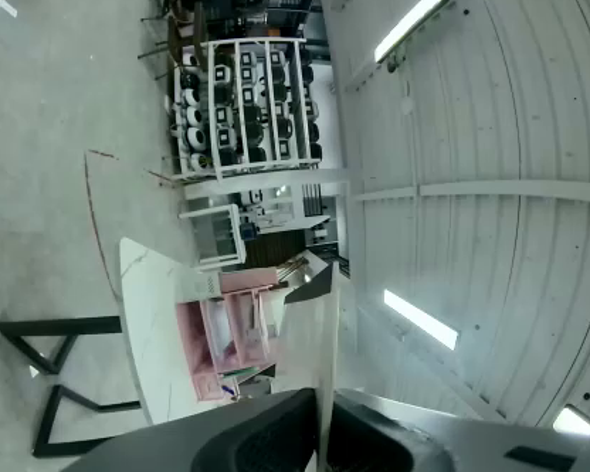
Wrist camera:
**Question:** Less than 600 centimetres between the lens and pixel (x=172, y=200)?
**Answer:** yes

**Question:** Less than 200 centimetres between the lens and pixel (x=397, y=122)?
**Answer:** no

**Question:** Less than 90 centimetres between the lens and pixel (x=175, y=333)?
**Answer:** yes

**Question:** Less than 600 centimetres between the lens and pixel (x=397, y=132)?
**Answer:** yes

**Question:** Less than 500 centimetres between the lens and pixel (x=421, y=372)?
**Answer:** yes

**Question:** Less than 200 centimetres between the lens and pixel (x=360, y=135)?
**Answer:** no

